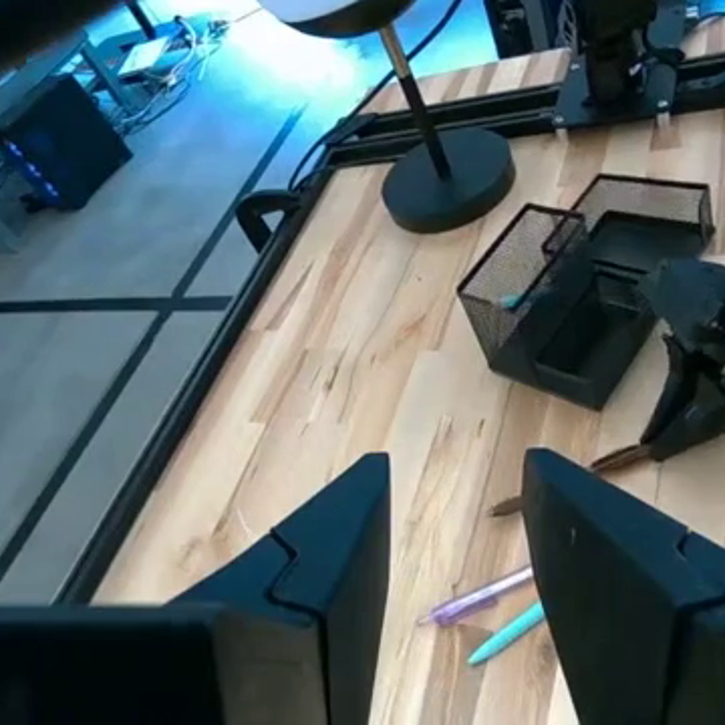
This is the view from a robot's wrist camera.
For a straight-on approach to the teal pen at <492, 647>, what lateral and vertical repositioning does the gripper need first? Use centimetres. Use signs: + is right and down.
+4.7, +25.3

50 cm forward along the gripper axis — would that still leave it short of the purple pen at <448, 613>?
No

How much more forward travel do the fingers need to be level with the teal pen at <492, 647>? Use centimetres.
23.3

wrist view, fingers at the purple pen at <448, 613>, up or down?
down

